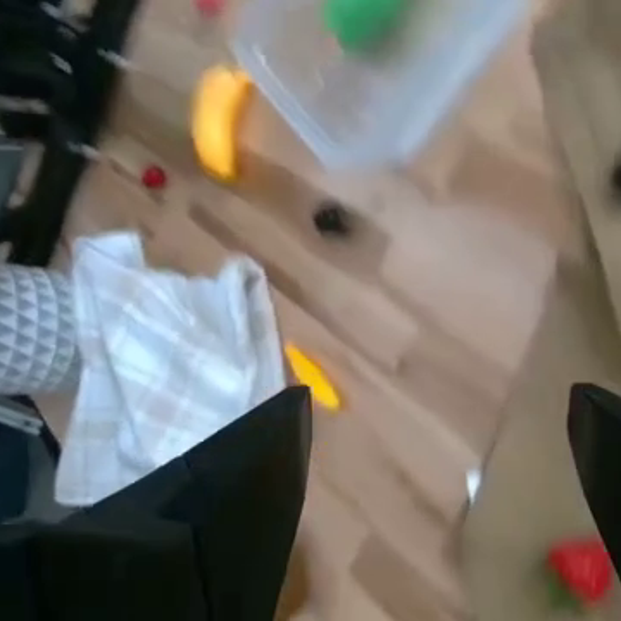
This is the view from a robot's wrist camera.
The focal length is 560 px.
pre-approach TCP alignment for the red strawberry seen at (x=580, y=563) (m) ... 0.089 right, then 0.175 down
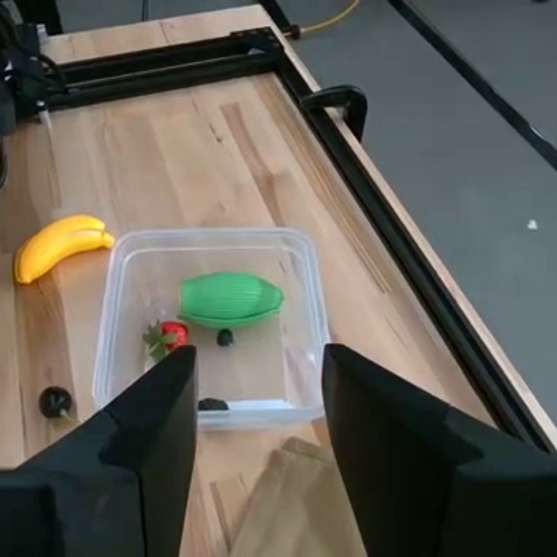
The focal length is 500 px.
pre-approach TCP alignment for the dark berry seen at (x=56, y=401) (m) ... 0.139 left, then 0.174 down
